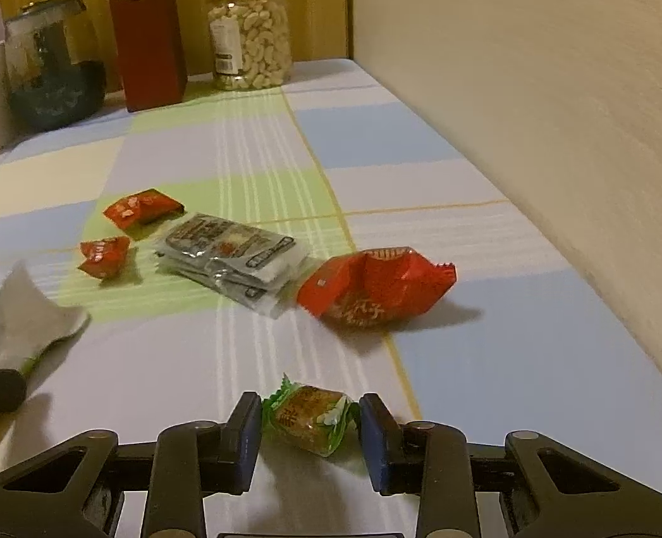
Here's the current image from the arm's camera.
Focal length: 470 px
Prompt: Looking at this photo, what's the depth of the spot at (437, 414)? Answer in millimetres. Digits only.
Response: 175

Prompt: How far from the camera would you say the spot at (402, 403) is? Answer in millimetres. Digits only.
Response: 180

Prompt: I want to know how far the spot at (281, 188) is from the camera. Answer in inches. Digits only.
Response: 13.0

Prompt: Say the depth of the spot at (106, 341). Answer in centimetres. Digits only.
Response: 21.1

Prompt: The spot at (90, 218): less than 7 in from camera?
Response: No.

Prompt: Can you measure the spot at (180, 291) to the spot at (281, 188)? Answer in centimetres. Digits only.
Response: 12.2

